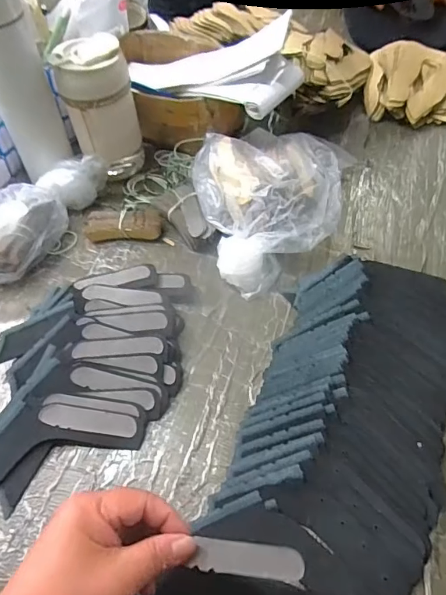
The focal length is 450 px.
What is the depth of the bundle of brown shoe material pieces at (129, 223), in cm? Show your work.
Opposite edges: (84, 226), (163, 224)
True size ≈ 9.5 cm
Apparent size = √((163 − 84)² + (226 − 224)²) = 79 px
Distance = focal length × true size / apparent size = 450 × 9.5 / 79 = 54.1 cm
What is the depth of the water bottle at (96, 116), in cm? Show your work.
Opposite edges: (80, 38), (122, 179)
True size ≈ 18.2 cm
Apparent size = √((122 − 80)² + (179 − 38)²) = 147 px
Distance = focal length × true size / apparent size = 450 × 18.2 / 147 = 55.7 cm
